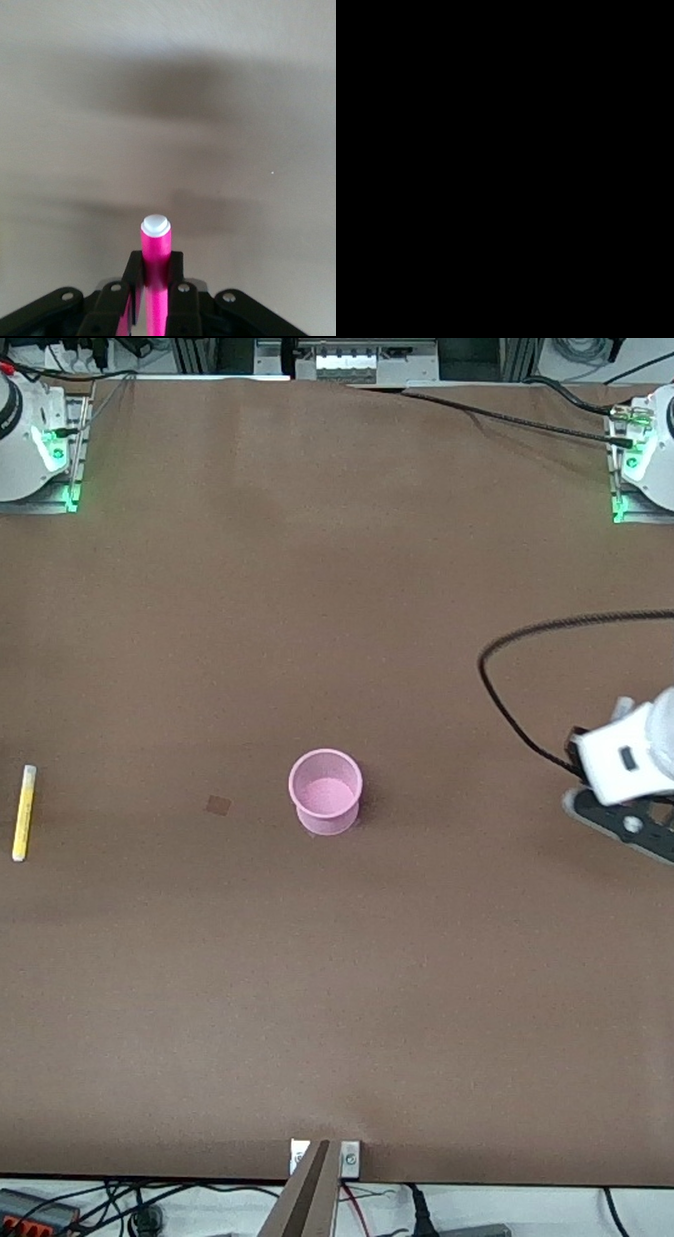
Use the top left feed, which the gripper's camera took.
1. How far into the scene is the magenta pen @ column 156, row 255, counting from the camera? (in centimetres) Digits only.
14.1
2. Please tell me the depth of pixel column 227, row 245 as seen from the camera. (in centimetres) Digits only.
21.0
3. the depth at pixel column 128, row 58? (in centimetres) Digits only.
16.1
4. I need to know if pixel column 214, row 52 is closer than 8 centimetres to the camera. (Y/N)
N.
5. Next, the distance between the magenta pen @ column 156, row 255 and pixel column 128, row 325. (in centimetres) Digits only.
3.6
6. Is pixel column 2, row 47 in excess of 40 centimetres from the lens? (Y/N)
N.
